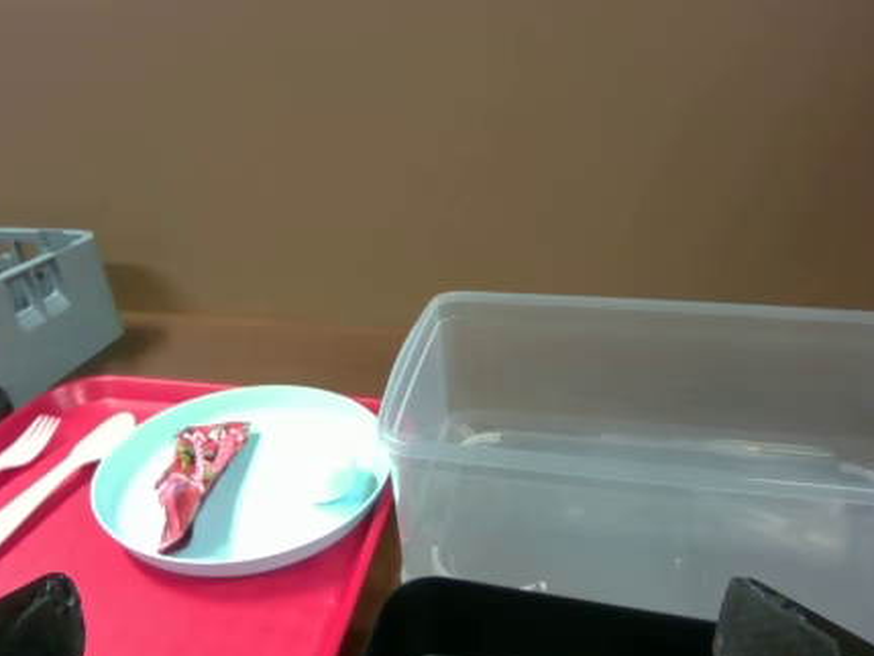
Query: By how much, and which way, is the plate at pixel (x=304, y=479) off to the side of the gripper, in metres? A rough figure will do. Reply in plain English.
Result: Probably 0.06 m to the left.
Query: By how much, and which way, is the red serving tray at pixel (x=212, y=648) off to the side of the gripper, in metres? A rough figure will do. Reply in plain English.
Result: Probably 0.09 m to the left.
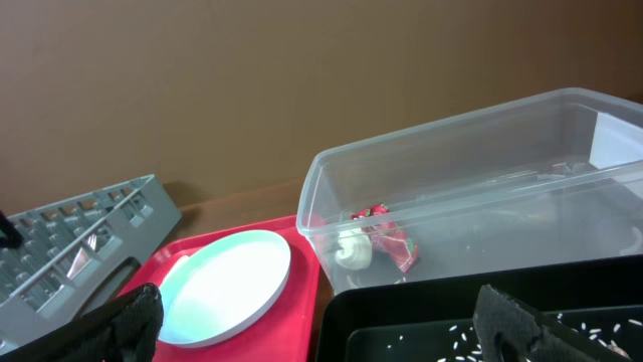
Query: By how much, and which way, is the plate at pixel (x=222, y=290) off to the side of the gripper, in metres? A rough figure will do. Reply in plain English.
Result: Probably 0.12 m to the left.
Query: By how much, and which way, is the red serving tray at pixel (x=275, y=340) off to the side of the gripper, in metres? A rough figure will do. Reply in plain English.
Result: Probably 0.04 m to the left.
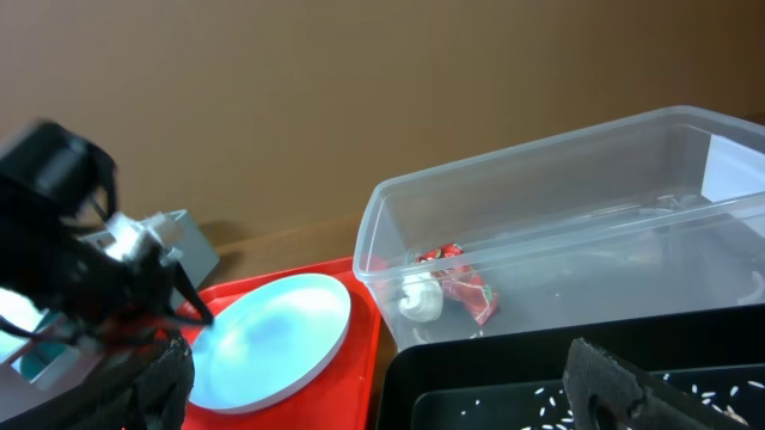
Query: By how much, and which way, is the plate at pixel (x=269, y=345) off to the side of the gripper, in metres? A rough figure will do. Reply in plain English.
Result: Probably 0.12 m to the left.
Query: By how much, and which way, is the red serving tray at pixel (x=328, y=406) off to the side of the gripper, in metres? A rough figure will do. Reply in plain English.
Result: Probably 0.04 m to the left.
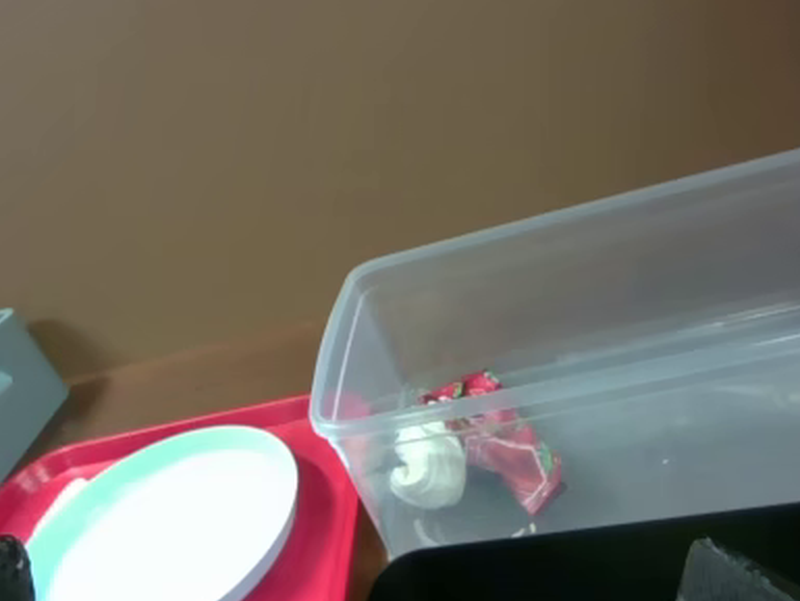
Query: By how much, and which way, is the plate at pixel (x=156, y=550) off to the side of the gripper, in metres? A rough figure will do. Reply in plain English.
Result: Probably 0.12 m to the left.
